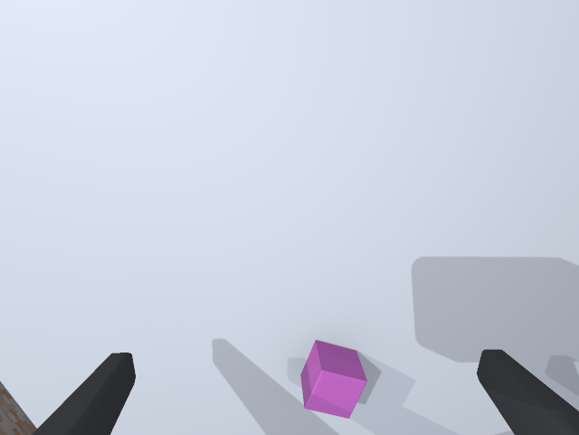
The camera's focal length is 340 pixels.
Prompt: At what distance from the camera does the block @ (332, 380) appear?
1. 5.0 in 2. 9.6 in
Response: 1.

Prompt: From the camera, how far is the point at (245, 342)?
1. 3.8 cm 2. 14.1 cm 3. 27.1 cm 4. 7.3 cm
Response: 2.

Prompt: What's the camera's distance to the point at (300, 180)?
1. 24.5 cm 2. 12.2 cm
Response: 2.

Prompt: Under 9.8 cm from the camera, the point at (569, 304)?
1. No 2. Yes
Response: 1.

